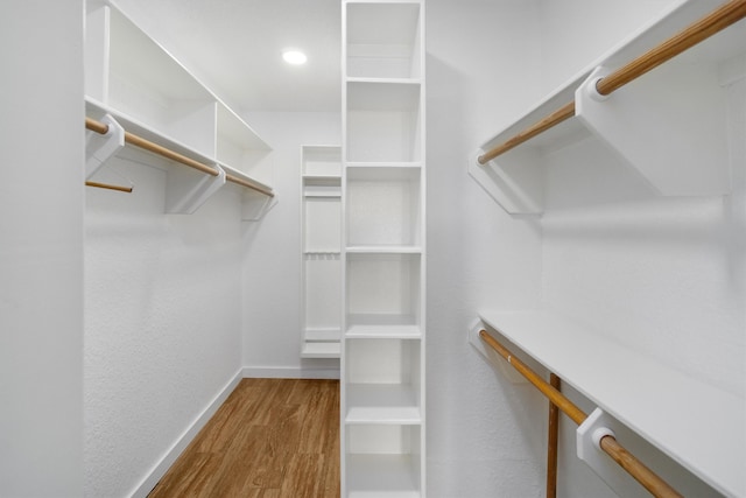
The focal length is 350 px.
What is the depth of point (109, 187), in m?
1.16
